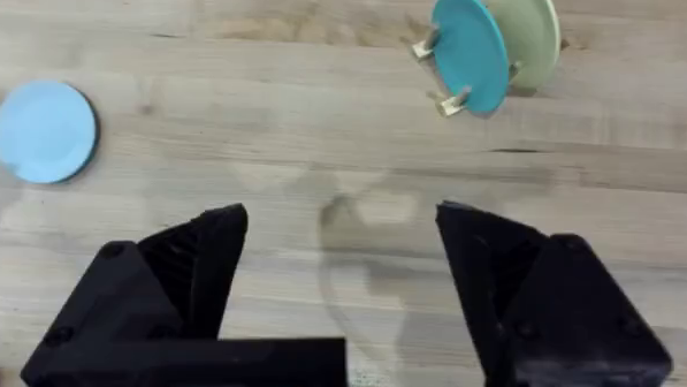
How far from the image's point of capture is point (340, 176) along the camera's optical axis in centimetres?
45.8

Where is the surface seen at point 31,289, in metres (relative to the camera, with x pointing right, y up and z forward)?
(-0.348, -0.107, 0.468)

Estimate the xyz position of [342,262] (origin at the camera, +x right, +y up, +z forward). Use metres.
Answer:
(-0.001, -0.074, 0.457)

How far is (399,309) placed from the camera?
45.5 cm

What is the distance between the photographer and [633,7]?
0.449 m

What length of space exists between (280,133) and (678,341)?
1.555ft

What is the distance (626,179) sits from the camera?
0.449 meters

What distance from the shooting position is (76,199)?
1.530 ft

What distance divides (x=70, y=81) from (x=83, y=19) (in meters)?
0.072

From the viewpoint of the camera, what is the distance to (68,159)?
1.513ft

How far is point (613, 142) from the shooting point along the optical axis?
1.475ft

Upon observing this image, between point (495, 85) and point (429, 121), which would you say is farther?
point (429, 121)

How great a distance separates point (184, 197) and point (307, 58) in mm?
205

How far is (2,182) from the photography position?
0.469 metres

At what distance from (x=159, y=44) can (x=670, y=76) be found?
1.823 feet

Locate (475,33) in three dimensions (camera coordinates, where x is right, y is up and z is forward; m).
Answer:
(0.116, 0.140, 0.367)

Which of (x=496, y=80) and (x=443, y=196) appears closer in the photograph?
(x=496, y=80)

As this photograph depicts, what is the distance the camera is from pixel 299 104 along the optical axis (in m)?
0.460

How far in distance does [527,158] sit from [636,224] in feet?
0.436

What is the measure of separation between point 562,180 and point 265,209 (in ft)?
1.051

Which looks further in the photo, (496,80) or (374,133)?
(374,133)
